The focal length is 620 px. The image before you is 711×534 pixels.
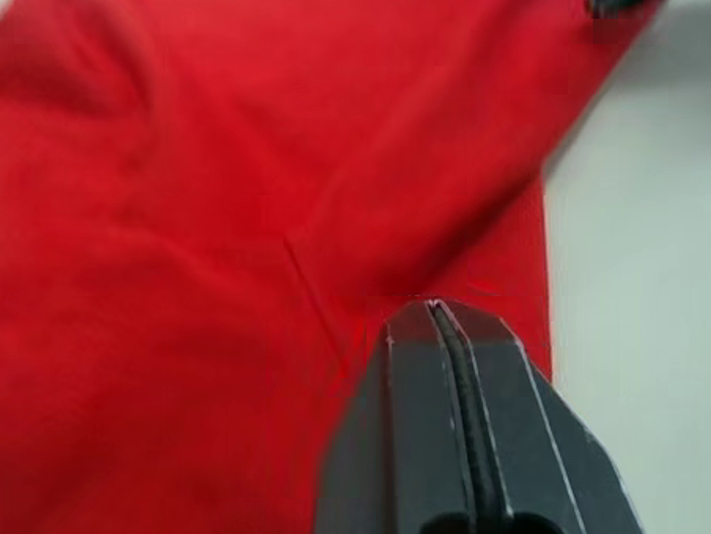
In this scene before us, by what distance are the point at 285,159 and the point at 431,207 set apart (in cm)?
5.1

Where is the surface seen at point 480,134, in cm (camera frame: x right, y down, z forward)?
(4.1, -4.3, 20.3)

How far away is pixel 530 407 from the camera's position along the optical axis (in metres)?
0.065

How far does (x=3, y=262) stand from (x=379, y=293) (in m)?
0.109

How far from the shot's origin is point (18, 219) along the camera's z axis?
18.9 centimetres

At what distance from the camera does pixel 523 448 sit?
6.1 centimetres

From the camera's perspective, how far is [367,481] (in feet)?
0.200

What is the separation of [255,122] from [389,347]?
15.1 centimetres

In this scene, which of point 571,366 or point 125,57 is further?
point 125,57

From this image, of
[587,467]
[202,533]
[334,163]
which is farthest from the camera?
[334,163]

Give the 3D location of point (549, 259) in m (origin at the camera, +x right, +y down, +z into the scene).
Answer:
(0.055, -0.002, 0.176)

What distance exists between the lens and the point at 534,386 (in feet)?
0.223

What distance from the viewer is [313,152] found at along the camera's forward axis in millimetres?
202

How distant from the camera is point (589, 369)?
0.506 feet

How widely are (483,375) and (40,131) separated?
0.194 m

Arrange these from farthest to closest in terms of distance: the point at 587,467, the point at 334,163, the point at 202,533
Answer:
the point at 334,163 > the point at 202,533 > the point at 587,467

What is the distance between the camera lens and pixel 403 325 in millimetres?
81

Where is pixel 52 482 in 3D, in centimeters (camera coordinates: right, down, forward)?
(-6.6, 4.7, 13.6)

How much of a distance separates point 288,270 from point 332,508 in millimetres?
111

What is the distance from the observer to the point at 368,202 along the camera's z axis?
185mm

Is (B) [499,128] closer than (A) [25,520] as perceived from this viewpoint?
No

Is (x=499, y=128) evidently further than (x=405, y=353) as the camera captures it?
Yes

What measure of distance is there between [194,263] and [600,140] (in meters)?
0.136
